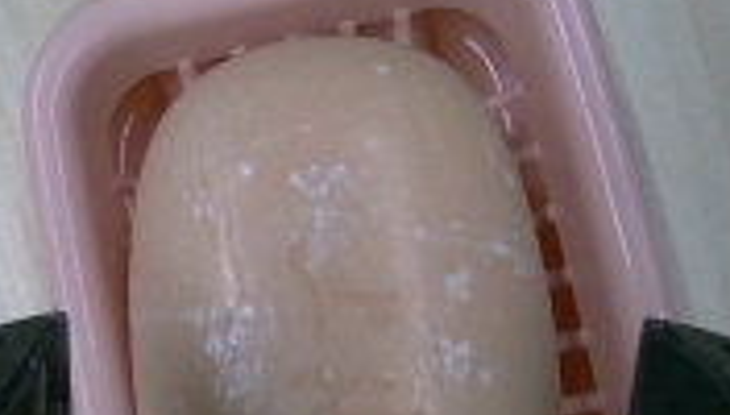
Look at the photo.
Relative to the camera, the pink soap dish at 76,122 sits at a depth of 130 mm.
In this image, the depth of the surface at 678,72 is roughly 172 mm.
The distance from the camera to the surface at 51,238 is 127 mm.
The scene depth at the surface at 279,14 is 137 mm.
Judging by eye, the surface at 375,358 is 115 mm from the camera.
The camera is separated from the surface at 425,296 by 118 mm.
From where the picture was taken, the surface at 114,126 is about 133 mm away.
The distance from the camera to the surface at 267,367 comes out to 114 mm.
